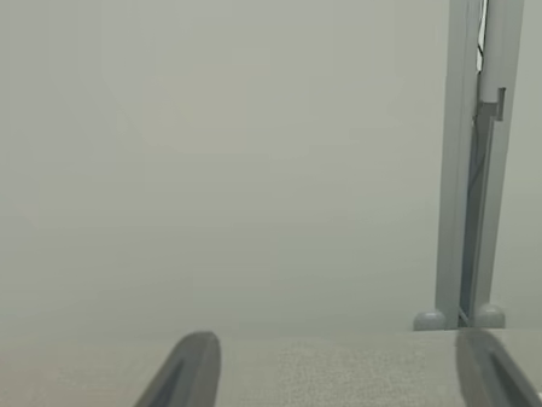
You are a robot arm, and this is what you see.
1. How far away does point (503, 395) sit from the point where this was shot?
A. 695 millimeters B. 82 millimeters C. 341 millimeters D. 167 millimeters
B. 82 millimeters
2. Need depth of point (412, 146) from the camera.
A. 668 millimeters B. 1050 millimeters
A. 668 millimeters
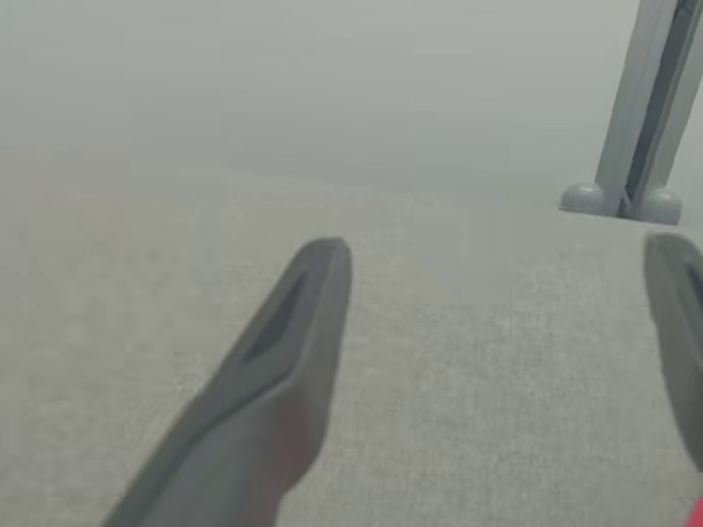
3. How far away does point (238, 198) sit from the point where this was shot?
A. 786 millimeters B. 397 millimeters C. 201 millimeters
B. 397 millimeters
4. Need depth of point (301, 38) from the camera.
A. 665 millimeters B. 1461 millimeters C. 3210 millimeters D. 7054 millimeters
A. 665 millimeters
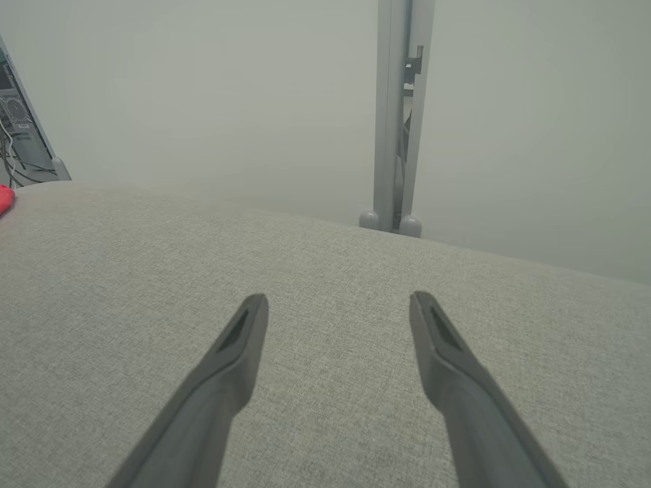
5. How far away does point (543, 429) sit from the point where this was shot?
A. 275 millimeters B. 167 millimeters C. 746 millimeters D. 453 millimeters
B. 167 millimeters
6. Need depth of point (638, 42) from the camera.
A. 855 millimeters B. 397 millimeters
B. 397 millimeters
